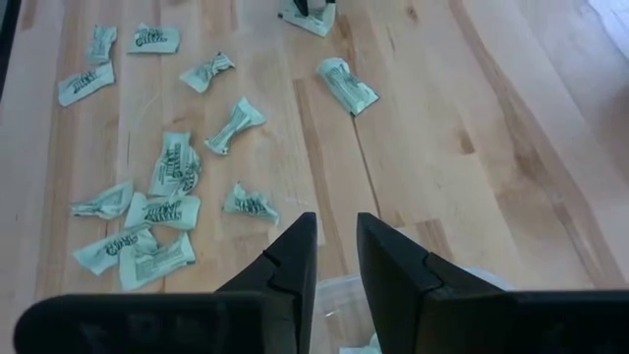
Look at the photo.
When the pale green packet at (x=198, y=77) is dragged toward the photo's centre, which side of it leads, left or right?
Right
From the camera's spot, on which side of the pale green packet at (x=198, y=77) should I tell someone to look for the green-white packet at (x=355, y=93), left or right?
Right
